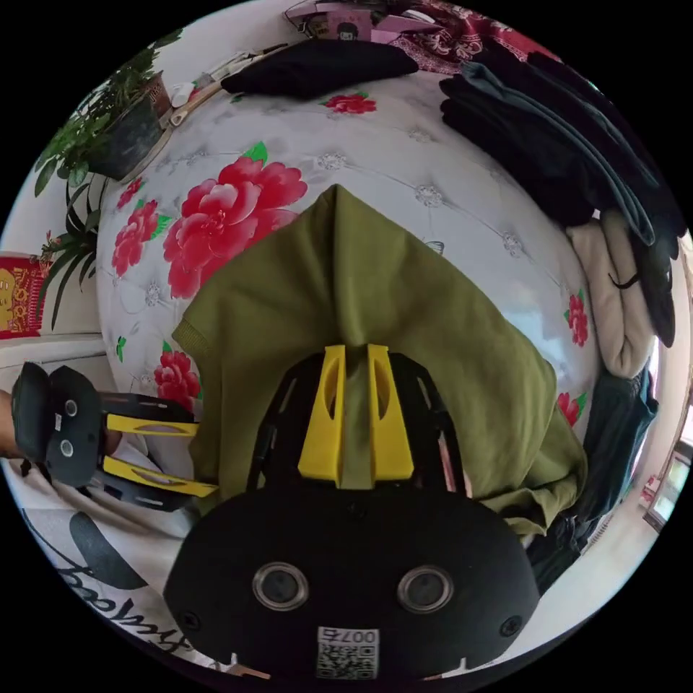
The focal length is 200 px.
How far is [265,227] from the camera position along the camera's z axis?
0.536ft
